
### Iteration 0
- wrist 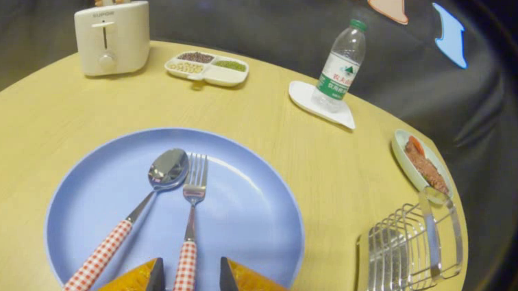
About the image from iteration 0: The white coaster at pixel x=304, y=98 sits 17 inches from the camera.
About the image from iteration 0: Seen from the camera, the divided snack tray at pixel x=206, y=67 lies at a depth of 16 inches.

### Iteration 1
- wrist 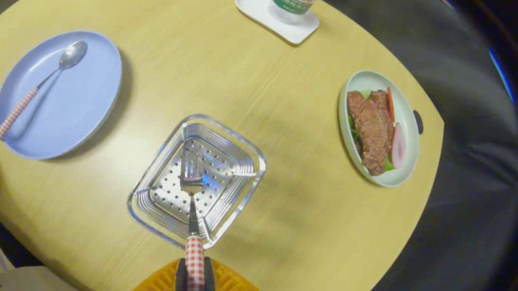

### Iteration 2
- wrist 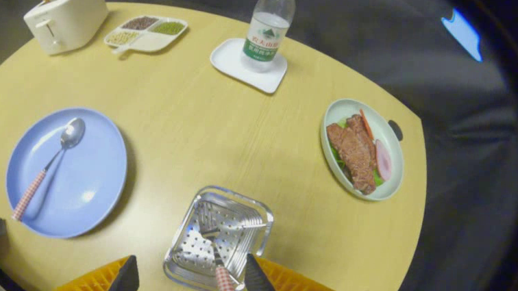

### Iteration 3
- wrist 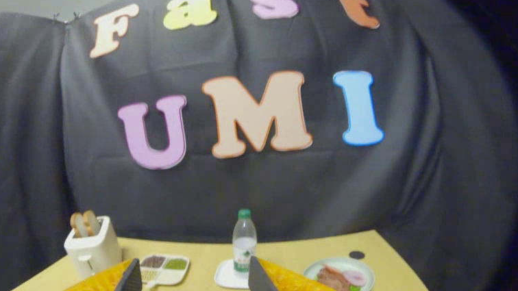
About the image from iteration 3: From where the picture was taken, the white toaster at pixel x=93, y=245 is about 15 inches away.
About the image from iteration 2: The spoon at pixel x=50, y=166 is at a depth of 9 inches.
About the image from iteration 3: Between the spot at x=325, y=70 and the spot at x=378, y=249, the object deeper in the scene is the spot at x=325, y=70.
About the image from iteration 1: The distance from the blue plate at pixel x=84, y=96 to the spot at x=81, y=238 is 9 inches.
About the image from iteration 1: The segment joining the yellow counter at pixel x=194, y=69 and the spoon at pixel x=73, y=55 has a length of 7 inches.
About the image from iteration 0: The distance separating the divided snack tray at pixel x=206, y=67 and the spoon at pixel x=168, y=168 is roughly 12 inches.
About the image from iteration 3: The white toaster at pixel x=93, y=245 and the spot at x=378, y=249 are 34 inches apart.
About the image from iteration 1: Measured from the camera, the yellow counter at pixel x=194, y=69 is 11 inches away.
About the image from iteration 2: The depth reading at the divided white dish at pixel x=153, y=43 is 15 inches.
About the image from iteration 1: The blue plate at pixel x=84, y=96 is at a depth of 9 inches.
